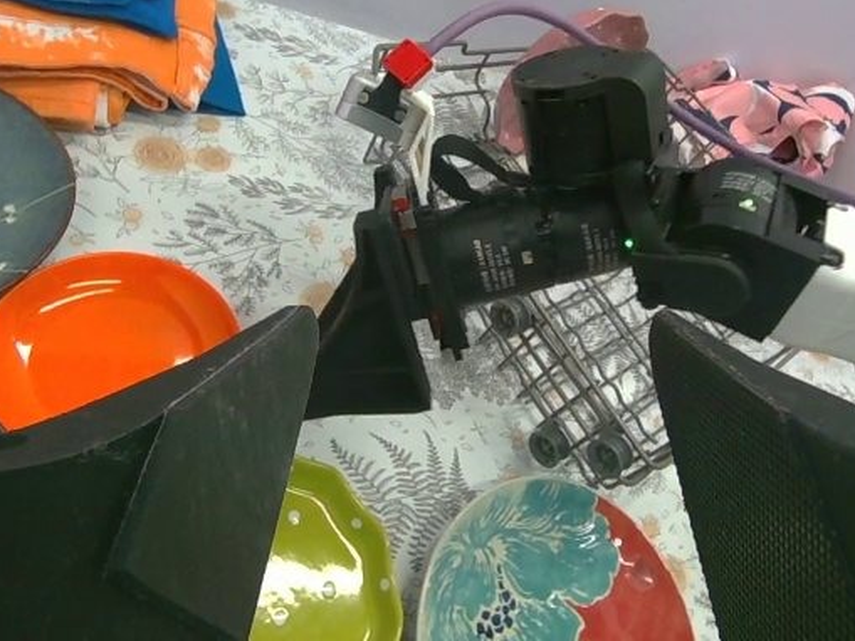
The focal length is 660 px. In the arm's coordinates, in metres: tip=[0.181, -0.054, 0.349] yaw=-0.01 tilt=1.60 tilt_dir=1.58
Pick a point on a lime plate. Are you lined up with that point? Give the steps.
Lime plate: pixel (326, 583)
Where the gripper would land if lowered straight down: (205, 618)
Gap right in the picture: about 0.064 m
Gap up in the picture: about 0.025 m
Picture right, in the arm's axes = (cos(yaw), sin(yaw)) = (cos(-0.01), sin(-0.01)) = (1.000, -0.010)
Picture up, in the arm's axes = (-sin(yaw), cos(yaw)) = (0.010, 1.000)
Move = gap right * picture right + gap up * picture up = 0.064 * (1.000, -0.010) + 0.025 * (0.010, 1.000) = (0.064, 0.024) m
Goal = tip + move = (0.181, -0.054) + (0.064, 0.024) = (0.245, -0.030) m
Distance to move = sqrt(0.064^2 + 0.024^2) = 0.068 m
Lined up (within 0.02 m)? 0.068 >= 0.02, so no
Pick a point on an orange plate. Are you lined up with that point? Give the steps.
Orange plate: pixel (96, 323)
Where the gripper would land if lowered straight down: (205, 618)
Gap right in the picture: about -0.116 m
Gap up in the picture: about 0.158 m
Picture right, in the arm's axes = (cos(yaw), sin(yaw)) = (cos(-0.01), sin(-0.01)) = (1.000, -0.010)
Picture up, in the arm's axes = (-sin(yaw), cos(yaw)) = (0.010, 1.000)
Move = gap right * picture right + gap up * picture up = -0.116 * (1.000, -0.010) + 0.158 * (0.010, 1.000) = (-0.114, 0.159) m
Goal = tip + move = (0.181, -0.054) + (-0.114, 0.159) = (0.067, 0.105) m
Distance to move = sqrt((-0.114)^2 + 0.159^2) = 0.196 m
Lined up (within 0.02 m)? 0.196 >= 0.02, so no
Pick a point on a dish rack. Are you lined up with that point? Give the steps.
Dish rack: pixel (600, 415)
Where the gripper would land if lowered straight down: (205, 618)
Gap right in the picture: about 0.224 m
Gap up in the picture: about 0.140 m
Picture right, in the arm's axes = (cos(yaw), sin(yaw)) = (cos(-0.01), sin(-0.01)) = (1.000, -0.010)
Picture up, in the arm's axes = (-sin(yaw), cos(yaw)) = (0.010, 1.000)
Move = gap right * picture right + gap up * picture up = 0.224 * (1.000, -0.010) + 0.140 * (0.010, 1.000) = (0.225, 0.138) m
Goal = tip + move = (0.181, -0.054) + (0.225, 0.138) = (0.406, 0.084) m
Distance to move = sqrt(0.225^2 + 0.138^2) = 0.264 m
Lined up (within 0.02 m)? 0.264 >= 0.02, so no
